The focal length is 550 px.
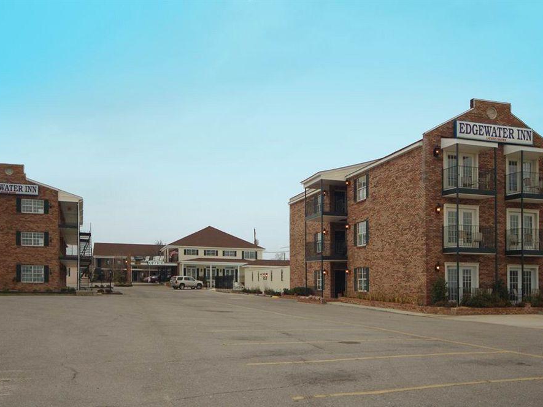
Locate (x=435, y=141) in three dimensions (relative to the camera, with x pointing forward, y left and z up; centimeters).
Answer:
(2925, -863, 325)

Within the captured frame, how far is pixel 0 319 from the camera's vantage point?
63.1 feet

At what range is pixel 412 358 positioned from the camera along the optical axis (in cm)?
1188

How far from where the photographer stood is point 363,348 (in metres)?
13.3

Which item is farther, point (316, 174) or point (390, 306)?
point (316, 174)

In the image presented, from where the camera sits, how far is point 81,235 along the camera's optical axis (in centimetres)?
5105

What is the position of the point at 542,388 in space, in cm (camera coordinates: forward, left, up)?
(910, -442, -303)

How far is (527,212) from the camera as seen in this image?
3137 cm

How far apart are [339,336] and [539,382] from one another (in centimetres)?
683

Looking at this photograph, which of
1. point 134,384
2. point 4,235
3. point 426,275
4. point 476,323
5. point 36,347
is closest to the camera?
point 134,384

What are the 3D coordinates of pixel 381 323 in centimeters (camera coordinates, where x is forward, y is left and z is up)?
(2076, -411, -449)

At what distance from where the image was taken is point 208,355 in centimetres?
1190

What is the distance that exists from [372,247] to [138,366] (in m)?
25.8

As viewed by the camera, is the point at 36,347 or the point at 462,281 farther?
the point at 462,281

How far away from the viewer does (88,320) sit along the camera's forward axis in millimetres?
19652

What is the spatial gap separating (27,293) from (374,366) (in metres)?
34.6

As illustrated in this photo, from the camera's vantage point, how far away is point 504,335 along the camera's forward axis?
17279 mm

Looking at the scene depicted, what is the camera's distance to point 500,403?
315 inches

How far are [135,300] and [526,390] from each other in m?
28.0

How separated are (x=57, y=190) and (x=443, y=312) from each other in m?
30.4

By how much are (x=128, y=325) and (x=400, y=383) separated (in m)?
11.1

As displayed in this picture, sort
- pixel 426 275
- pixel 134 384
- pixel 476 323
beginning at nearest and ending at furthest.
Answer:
pixel 134 384 < pixel 476 323 < pixel 426 275

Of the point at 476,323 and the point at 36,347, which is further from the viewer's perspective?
the point at 476,323
